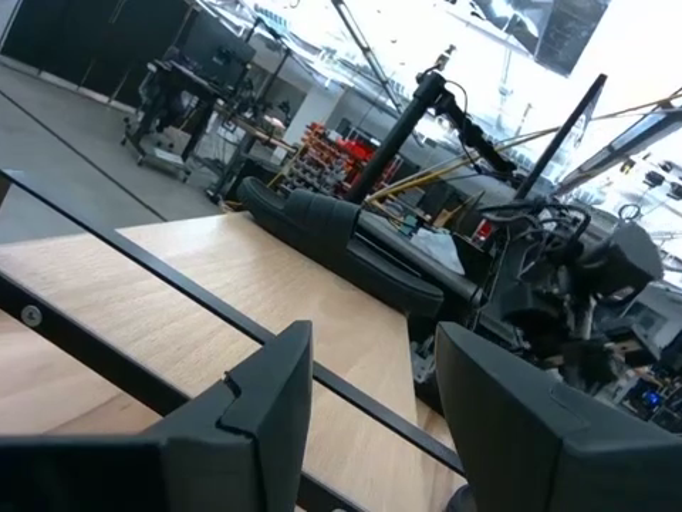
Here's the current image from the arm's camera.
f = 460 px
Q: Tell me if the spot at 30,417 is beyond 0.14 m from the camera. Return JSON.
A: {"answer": true}
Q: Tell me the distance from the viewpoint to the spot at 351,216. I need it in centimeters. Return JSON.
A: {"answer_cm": 44.3}
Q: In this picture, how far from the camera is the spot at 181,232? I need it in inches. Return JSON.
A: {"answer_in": 12.3}
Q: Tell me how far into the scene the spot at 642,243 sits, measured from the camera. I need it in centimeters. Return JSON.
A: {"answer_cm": 49.7}
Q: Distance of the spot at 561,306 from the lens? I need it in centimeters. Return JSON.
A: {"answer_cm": 48.4}
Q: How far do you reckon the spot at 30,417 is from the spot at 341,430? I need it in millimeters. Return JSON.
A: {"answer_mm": 210}
